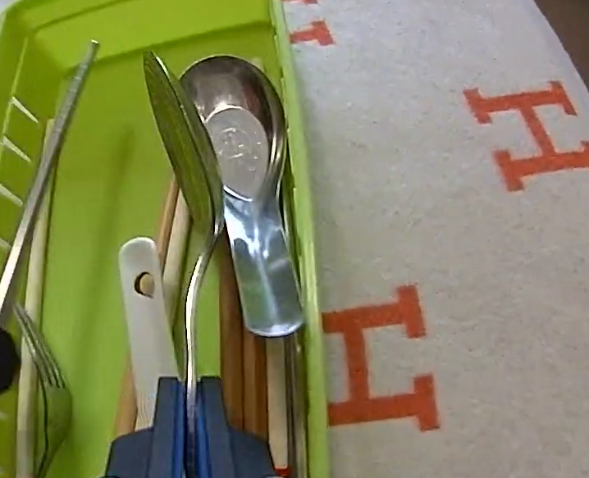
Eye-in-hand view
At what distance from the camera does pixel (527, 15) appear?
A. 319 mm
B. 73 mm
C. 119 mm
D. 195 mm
D.

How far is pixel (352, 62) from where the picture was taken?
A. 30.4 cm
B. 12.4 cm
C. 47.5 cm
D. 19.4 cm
D.

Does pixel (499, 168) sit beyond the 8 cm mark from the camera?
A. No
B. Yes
B.

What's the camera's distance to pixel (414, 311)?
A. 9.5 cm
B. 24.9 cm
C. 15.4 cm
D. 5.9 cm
C.

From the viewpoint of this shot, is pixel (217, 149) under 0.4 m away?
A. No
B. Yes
B.

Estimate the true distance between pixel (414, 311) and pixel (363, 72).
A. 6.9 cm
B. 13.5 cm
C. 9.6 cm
C.

